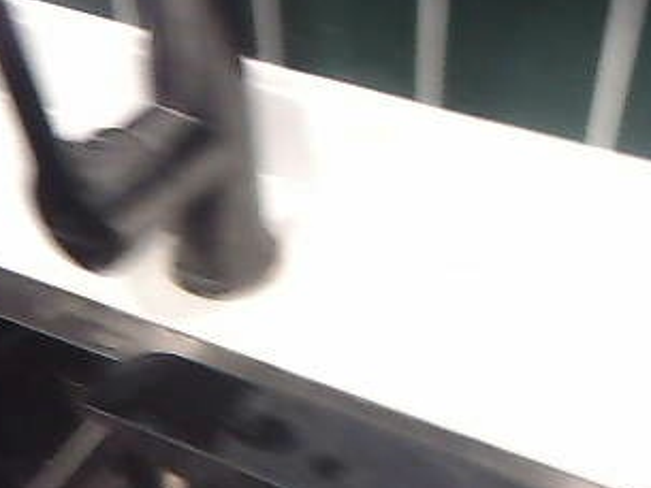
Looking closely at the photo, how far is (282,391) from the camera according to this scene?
1.214 ft

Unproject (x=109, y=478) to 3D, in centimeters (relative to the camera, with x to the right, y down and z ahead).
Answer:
(-8.3, 9.1, 37.9)

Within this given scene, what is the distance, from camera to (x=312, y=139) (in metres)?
0.449

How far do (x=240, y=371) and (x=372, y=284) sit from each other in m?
0.075

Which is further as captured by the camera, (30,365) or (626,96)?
(30,365)

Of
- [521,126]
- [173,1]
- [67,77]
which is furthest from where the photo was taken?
[67,77]

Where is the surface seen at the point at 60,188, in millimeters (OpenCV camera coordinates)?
(-86, -18, 331)

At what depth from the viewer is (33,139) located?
0.323 m

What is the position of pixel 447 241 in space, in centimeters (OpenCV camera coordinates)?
(5.5, -0.1, 43.8)

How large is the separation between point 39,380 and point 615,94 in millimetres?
266

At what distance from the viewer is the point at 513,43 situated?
1.264 feet

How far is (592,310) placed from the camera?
0.402 m

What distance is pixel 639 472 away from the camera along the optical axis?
33.7 centimetres

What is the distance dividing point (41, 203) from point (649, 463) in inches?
9.13

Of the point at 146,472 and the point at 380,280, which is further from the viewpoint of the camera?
the point at 380,280

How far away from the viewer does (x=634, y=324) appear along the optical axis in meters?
0.393

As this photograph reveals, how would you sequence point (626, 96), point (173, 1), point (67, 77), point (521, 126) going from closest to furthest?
point (173, 1), point (626, 96), point (521, 126), point (67, 77)

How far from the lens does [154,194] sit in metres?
0.352

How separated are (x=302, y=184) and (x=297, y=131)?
0.096ft

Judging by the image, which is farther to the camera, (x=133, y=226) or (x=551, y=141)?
(x=551, y=141)

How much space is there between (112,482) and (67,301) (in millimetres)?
81

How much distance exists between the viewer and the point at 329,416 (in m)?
0.357

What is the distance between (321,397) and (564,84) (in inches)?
6.15
